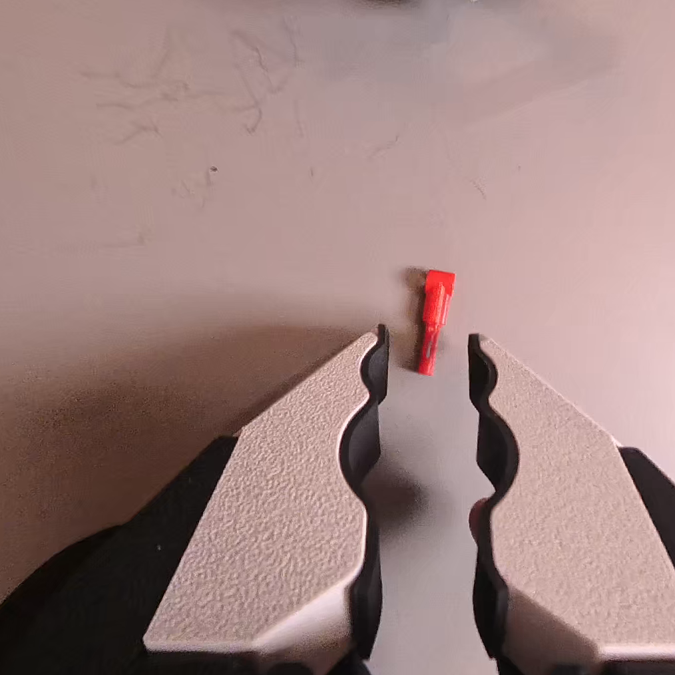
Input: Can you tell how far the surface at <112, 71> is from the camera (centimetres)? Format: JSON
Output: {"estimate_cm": 19.0}
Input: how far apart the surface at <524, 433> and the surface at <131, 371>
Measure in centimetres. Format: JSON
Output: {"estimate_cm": 13.2}
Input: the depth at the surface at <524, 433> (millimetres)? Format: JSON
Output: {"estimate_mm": 91}
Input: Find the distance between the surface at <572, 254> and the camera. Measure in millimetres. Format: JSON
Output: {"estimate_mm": 157}
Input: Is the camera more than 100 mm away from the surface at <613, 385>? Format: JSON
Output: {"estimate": true}
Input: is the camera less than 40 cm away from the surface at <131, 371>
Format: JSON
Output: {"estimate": true}
